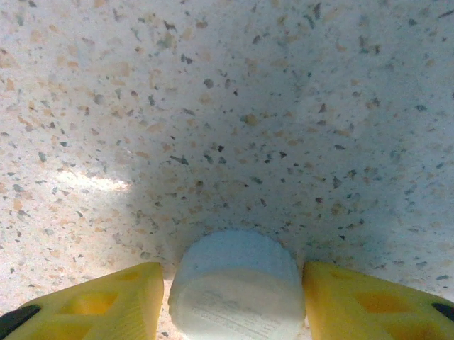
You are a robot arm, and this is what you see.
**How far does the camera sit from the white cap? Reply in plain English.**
Looks like 7.5 cm.

